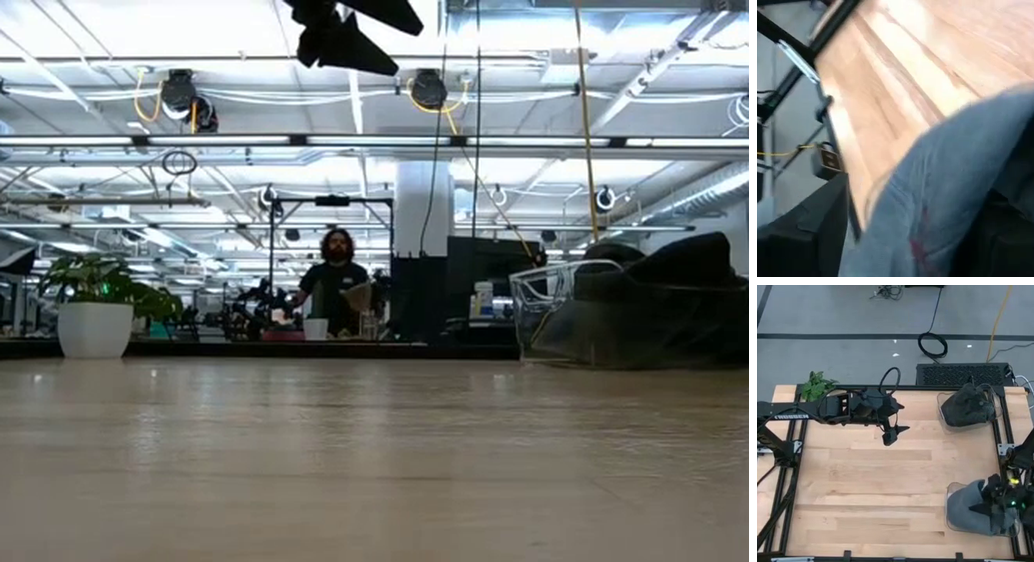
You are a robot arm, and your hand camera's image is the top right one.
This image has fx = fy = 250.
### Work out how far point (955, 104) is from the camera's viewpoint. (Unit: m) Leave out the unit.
0.332

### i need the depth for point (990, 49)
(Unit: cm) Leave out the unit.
32.8

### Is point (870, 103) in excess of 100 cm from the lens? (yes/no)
No.

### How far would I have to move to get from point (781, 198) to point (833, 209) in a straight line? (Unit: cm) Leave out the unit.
255.5

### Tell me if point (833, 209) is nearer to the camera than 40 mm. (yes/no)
No.

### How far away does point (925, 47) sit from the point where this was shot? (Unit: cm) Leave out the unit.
41.0

